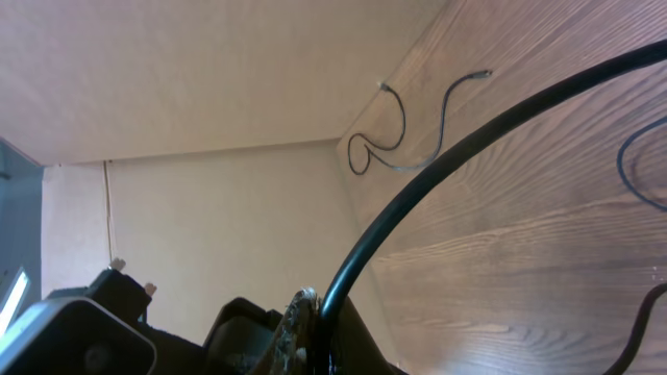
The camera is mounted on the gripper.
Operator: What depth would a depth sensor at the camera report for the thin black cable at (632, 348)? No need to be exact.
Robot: around 0.40 m
